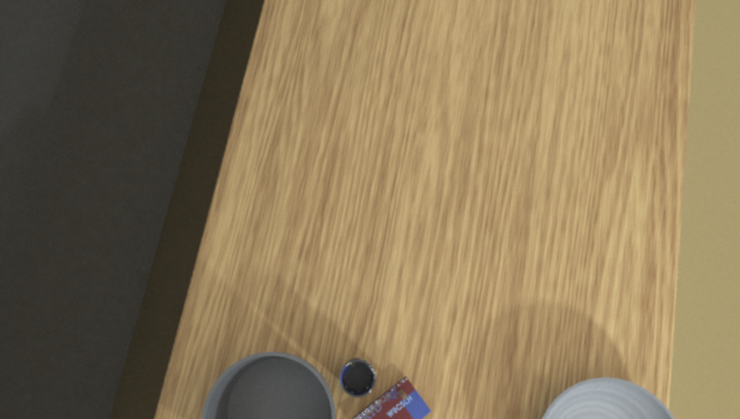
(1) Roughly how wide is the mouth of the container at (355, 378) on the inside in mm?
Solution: 31 mm.
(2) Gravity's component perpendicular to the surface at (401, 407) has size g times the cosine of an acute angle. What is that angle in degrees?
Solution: 0°.
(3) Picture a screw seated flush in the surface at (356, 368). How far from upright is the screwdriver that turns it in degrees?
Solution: 0°.
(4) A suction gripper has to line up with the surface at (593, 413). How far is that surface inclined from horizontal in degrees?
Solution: 4°.
